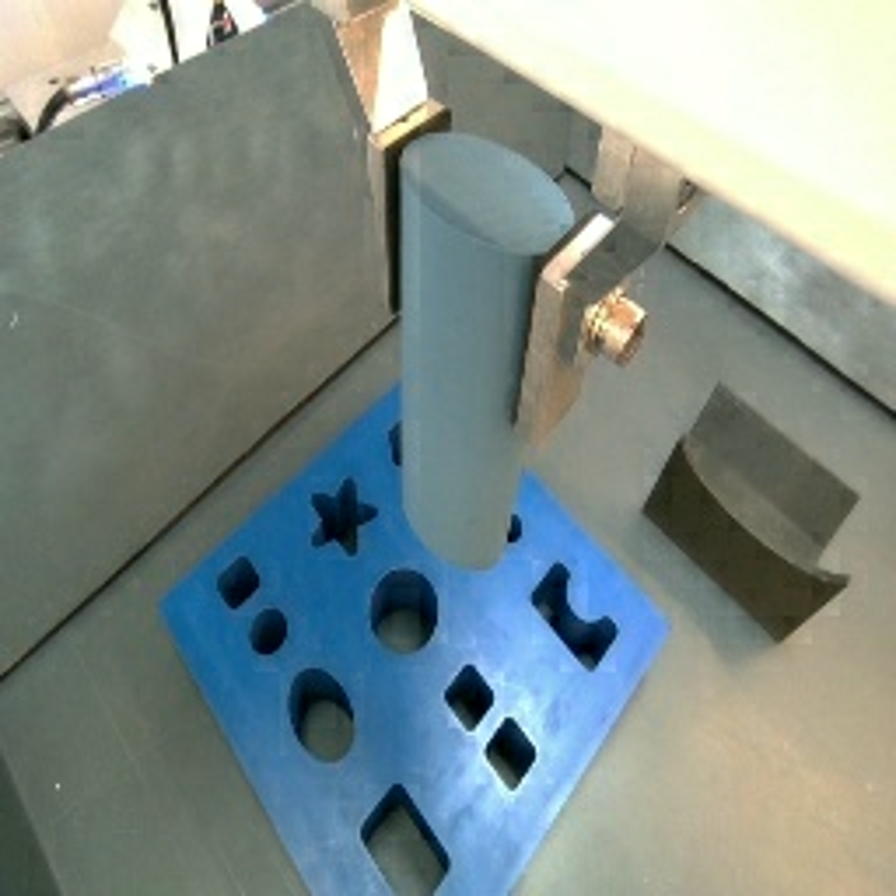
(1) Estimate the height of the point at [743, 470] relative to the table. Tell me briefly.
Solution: Relative to the table, the height of the point at [743, 470] is 2.1 cm.
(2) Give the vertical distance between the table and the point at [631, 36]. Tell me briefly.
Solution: Relative to the table, the height of the point at [631, 36] is 33.4 cm.
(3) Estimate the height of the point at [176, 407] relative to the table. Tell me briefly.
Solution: The point at [176, 407] is 4.3 cm above the table.
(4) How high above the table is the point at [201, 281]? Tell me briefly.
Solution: Relative to the table, the height of the point at [201, 281] is 8.3 cm.
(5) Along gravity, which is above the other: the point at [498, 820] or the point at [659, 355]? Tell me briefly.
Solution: Of the point at [498, 820] and the point at [659, 355], the point at [498, 820] is higher.
